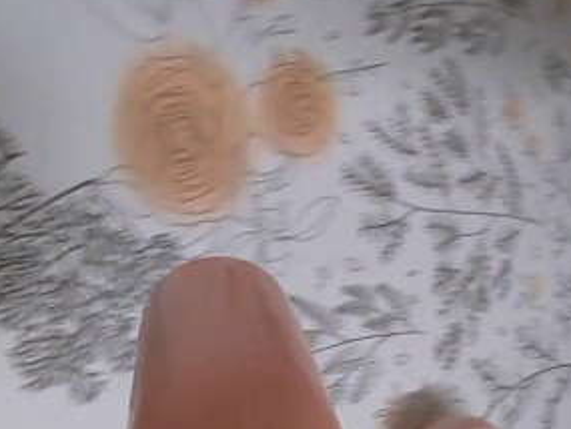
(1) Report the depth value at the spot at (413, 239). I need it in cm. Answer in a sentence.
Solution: From the viewpoint of this photo, the spot at (413, 239) is 25.4 cm away.
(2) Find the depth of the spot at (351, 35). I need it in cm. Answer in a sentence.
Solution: The z-distance from the camera to the spot at (351, 35) is 23.9 cm.
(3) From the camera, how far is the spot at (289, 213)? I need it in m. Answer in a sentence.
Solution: Along the camera's viewing axis, the spot at (289, 213) is 0.214 m out.
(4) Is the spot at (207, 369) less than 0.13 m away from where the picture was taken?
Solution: yes
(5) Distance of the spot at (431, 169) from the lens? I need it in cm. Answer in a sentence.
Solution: The distance from the camera to the spot at (431, 169) is 26.4 cm.
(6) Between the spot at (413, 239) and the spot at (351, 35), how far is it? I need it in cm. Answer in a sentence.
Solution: The estimated distance from the spot at (413, 239) to the spot at (351, 35) is 6.7 cm.
